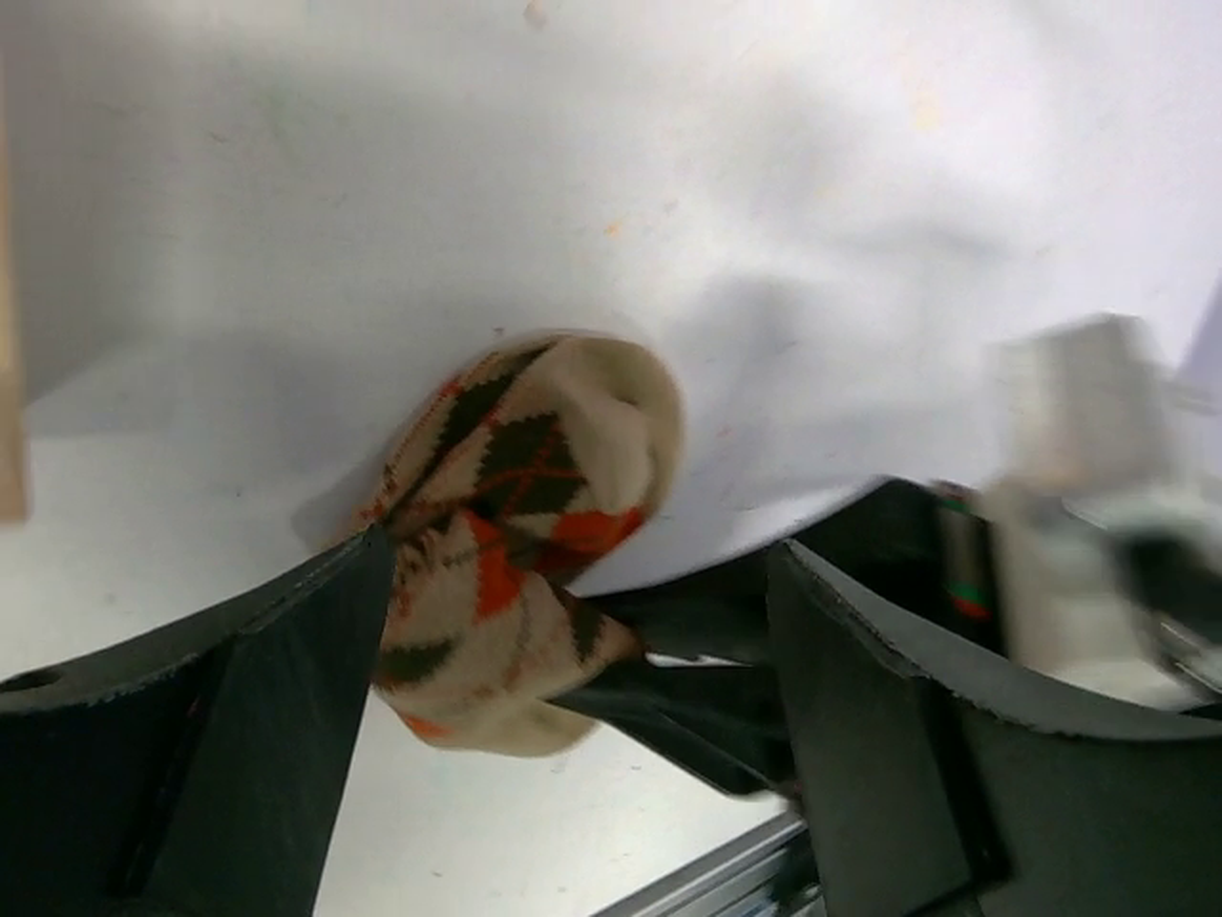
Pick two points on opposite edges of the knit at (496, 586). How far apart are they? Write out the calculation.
Real size ≈ 11.6 cm
Edges: (464, 747), (548, 337)
Size in the image = √((548 − 464)² + (747 − 337)²) = 419 px
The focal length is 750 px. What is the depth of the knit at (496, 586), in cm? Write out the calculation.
Distance from the camera = focal length × real size ÷ size in the image = 750 × 11.6 ÷ 419 = 20.8 cm
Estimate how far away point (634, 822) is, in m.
0.34
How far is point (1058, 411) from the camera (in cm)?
12.9
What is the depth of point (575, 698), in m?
0.21
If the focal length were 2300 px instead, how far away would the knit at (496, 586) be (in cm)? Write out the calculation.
Distance from the camera = focal length × real size ÷ size in the image = 2300 × 11.6 ÷ 419 = 63.7 cm
